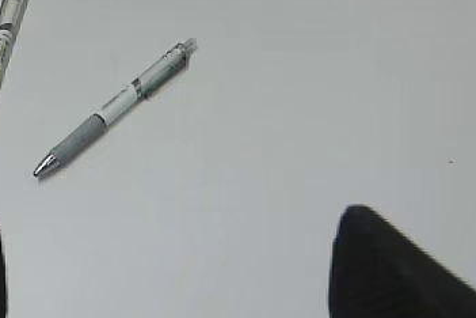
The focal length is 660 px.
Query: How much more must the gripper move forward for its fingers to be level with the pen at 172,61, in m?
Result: 0.314 m from the fingertips.
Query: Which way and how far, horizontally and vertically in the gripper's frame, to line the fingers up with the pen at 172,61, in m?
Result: You'd move 0.007 m to the right and 0.072 m down.
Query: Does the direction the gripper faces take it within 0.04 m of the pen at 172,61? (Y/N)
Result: N
